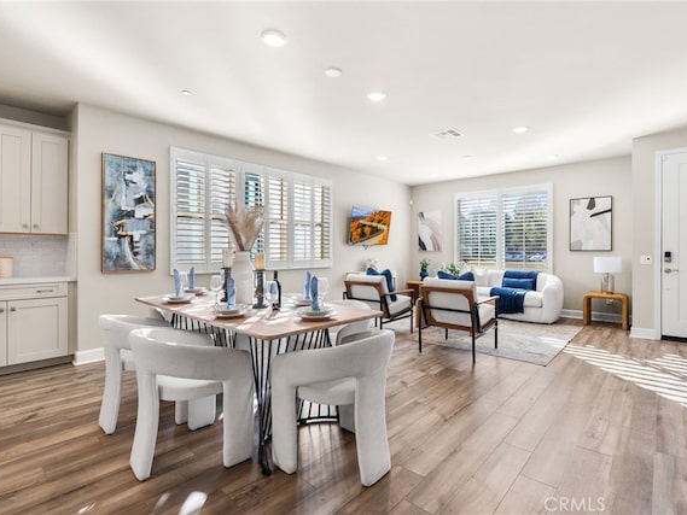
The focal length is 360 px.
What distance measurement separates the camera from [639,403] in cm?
274

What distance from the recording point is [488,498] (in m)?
1.69

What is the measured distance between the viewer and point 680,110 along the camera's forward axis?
383 centimetres

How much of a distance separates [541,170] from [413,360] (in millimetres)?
4928

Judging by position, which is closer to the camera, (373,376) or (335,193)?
(373,376)

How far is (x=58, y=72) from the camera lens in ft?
10.3

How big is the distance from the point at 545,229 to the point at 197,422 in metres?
6.58

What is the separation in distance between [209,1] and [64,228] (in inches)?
122

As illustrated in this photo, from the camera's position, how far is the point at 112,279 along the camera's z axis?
4.02 m

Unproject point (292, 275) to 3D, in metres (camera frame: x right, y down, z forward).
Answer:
(-0.80, 0.29, 5.72)

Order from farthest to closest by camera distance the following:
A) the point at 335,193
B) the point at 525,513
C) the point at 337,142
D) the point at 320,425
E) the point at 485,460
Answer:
the point at 335,193
the point at 337,142
the point at 320,425
the point at 485,460
the point at 525,513

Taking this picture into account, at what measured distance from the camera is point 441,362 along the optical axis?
3.80 meters

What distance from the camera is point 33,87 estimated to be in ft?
11.4

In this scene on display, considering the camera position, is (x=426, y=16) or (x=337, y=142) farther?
(x=337, y=142)

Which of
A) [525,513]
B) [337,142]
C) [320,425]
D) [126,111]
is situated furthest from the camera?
[337,142]

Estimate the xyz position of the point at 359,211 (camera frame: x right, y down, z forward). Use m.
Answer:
(0.30, -0.86, 6.73)

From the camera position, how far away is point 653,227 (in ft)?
15.3

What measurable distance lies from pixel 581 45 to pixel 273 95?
2.62m

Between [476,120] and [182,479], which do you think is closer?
[182,479]

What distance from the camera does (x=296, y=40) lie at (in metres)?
2.60

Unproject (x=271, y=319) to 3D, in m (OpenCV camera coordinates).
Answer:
(-0.42, 0.36, 2.12)

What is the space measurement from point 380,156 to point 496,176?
9.45ft

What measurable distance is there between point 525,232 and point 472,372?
14.3ft
